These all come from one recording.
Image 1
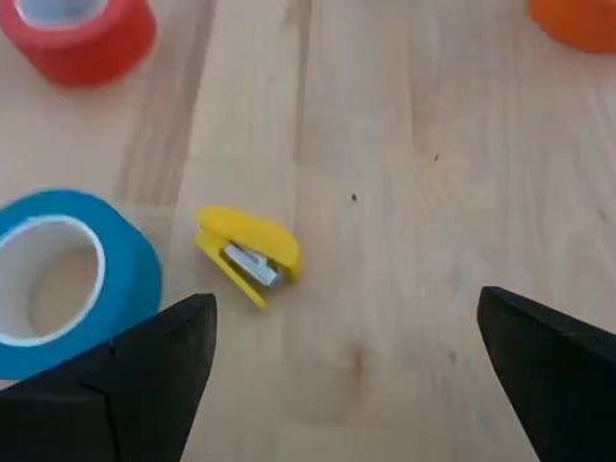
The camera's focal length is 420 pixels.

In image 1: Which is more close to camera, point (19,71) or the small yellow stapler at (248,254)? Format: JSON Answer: {"answer": "small yellow stapler at (248,254)"}
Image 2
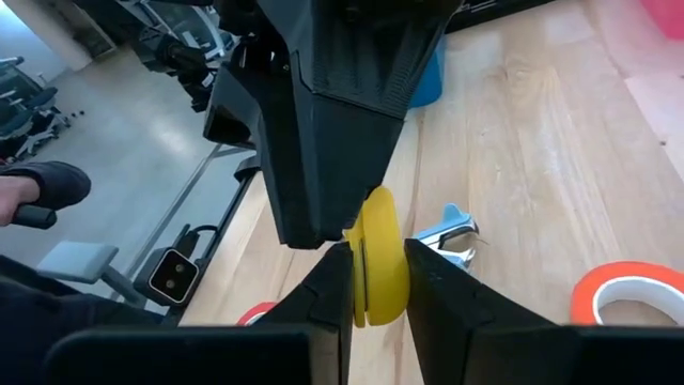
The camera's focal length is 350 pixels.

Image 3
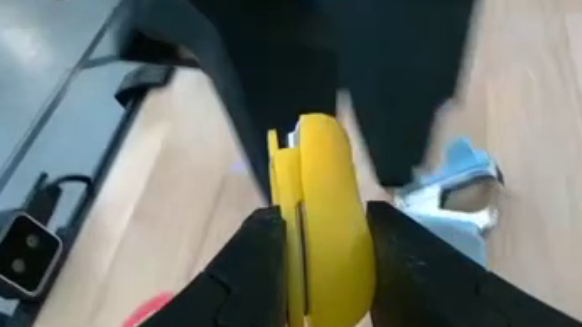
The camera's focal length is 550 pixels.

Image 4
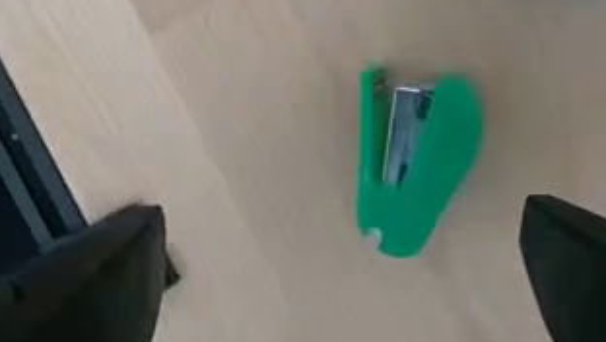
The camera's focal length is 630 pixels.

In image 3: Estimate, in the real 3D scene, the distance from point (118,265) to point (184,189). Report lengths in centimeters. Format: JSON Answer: {"answer_cm": 6.5}
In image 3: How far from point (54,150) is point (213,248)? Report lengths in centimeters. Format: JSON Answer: {"answer_cm": 198.6}
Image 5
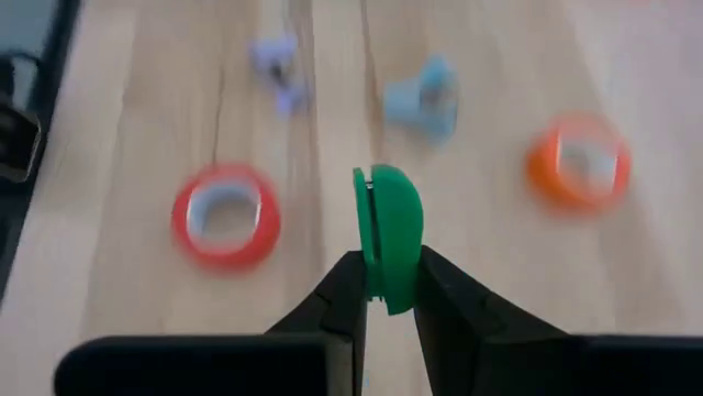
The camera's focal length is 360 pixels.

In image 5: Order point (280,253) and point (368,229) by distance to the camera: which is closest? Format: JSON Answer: {"answer": "point (368,229)"}
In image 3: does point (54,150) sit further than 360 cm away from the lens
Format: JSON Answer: {"answer": false}
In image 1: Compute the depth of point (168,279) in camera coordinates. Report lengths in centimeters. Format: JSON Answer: {"answer_cm": 15.3}
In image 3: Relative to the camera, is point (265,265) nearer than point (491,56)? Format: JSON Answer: {"answer": true}
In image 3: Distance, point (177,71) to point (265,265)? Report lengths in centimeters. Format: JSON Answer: {"answer_cm": 42.1}
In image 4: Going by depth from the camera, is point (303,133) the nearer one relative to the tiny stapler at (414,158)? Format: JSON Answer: {"answer": false}
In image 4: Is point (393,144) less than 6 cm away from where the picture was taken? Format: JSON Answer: {"answer": false}
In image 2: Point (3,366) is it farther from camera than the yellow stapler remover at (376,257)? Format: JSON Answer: {"answer": true}
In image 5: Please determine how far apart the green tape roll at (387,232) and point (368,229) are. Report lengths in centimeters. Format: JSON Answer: {"answer_cm": 0.5}
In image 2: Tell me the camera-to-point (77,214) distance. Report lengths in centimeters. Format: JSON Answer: {"answer_cm": 281.7}
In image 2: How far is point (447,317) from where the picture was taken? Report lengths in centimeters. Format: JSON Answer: {"answer_cm": 6.7}
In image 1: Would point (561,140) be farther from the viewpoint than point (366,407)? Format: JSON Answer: {"answer": true}
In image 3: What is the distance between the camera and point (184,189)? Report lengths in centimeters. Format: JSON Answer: {"answer_cm": 37.2}
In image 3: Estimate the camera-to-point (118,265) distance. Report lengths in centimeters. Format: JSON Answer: {"answer_cm": 35.2}
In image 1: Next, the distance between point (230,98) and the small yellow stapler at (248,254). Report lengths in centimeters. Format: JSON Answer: {"answer_cm": 8.0}
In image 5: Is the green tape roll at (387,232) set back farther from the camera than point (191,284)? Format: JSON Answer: {"answer": false}
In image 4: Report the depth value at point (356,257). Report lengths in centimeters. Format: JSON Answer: {"answer_cm": 15.8}
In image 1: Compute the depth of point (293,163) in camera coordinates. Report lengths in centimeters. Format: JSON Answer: {"answer_cm": 16.9}
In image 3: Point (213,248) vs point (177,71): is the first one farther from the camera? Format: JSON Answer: {"answer": false}
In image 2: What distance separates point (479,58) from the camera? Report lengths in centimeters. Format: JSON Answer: {"answer_cm": 44.4}
